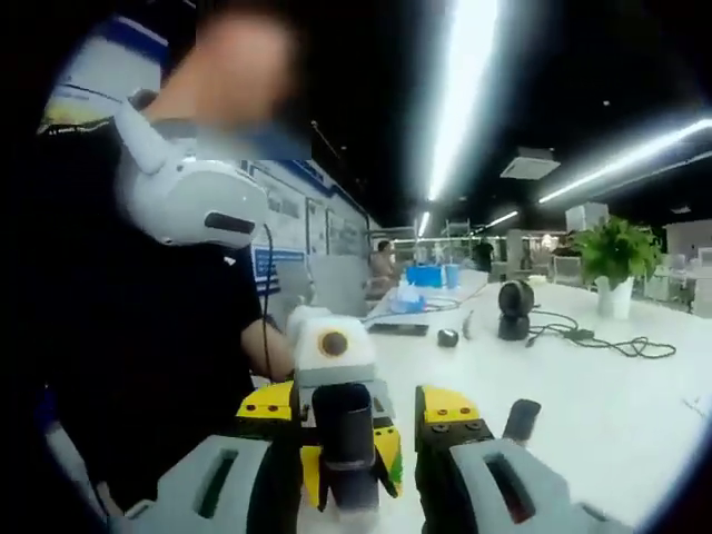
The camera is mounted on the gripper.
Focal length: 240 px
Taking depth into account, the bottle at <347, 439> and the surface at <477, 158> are 13.0 ft apart.
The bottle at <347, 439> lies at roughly 0.3 ft from the camera.
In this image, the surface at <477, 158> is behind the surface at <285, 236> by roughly 2.9 ft.
